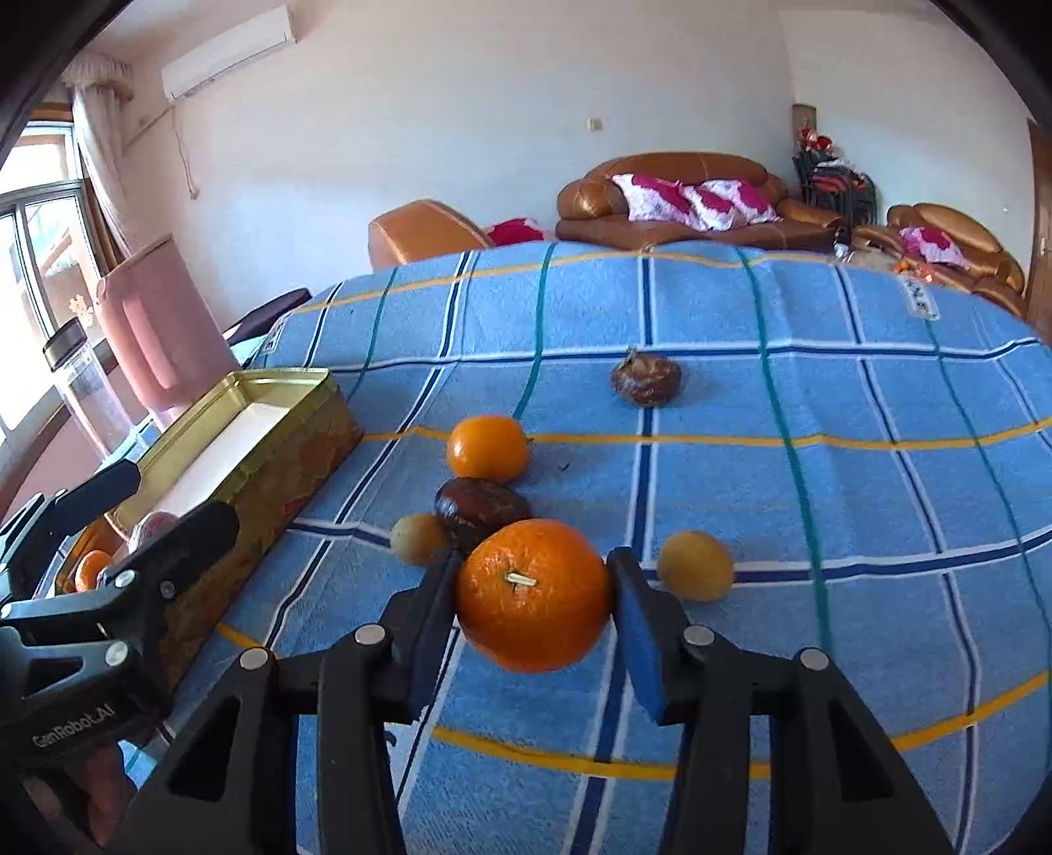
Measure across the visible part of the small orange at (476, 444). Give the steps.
Real span ≈ 4.0 cm
Opposite edges: (448, 440), (529, 453)
Span in pixels = √((529 − 448)² + (453 − 440)²) = 82 px
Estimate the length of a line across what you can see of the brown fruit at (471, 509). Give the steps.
Real span ≈ 3.2 cm
Opposite edges: (443, 526), (508, 488)
Span in pixels = √((508 − 443)² + (526 − 488)²) = 75 px
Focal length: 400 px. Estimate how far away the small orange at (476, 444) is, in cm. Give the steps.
Distance = focal length × real span / span in pixels = 400 × 4.0 / 82 = 19.5 cm
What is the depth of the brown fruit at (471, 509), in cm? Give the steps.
Distance = focal length × real span / span in pixels = 400 × 3.2 / 75 = 17.1 cm
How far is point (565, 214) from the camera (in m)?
2.209
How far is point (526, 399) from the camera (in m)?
0.254
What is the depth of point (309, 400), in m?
0.217
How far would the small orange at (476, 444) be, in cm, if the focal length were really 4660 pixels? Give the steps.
Distance = focal length × real span / span in pixels = 4660 × 4.0 / 82 = 227.3 cm
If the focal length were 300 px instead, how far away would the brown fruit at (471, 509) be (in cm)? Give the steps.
Distance = focal length × real span / span in pixels = 300 × 3.2 / 75 = 12.8 cm
